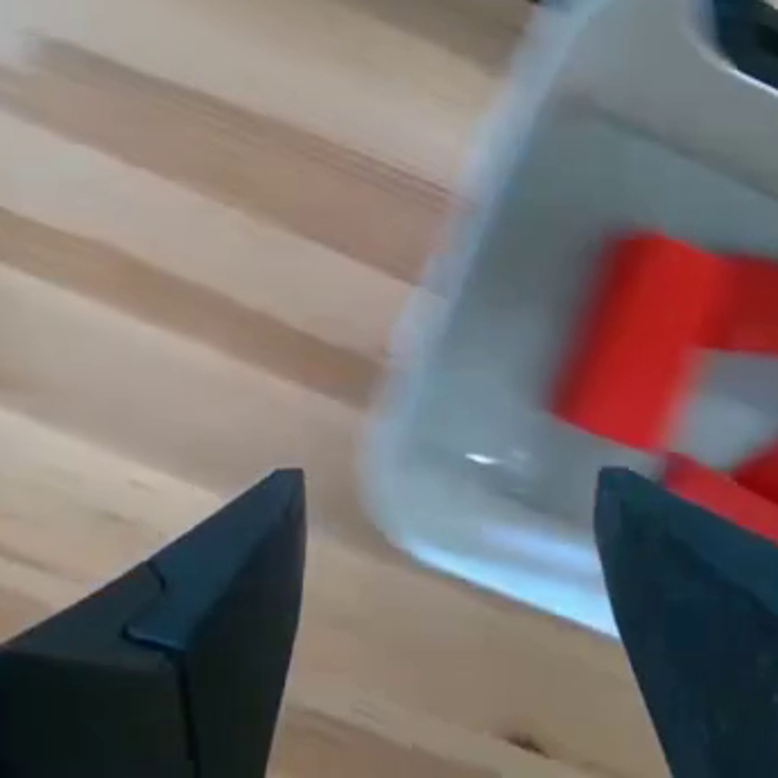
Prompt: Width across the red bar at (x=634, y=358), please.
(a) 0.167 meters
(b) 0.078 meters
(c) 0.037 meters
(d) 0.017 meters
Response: c

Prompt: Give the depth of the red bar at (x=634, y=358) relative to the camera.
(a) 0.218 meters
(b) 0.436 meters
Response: a

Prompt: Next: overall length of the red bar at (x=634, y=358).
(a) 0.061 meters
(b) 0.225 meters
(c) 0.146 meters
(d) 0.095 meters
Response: a

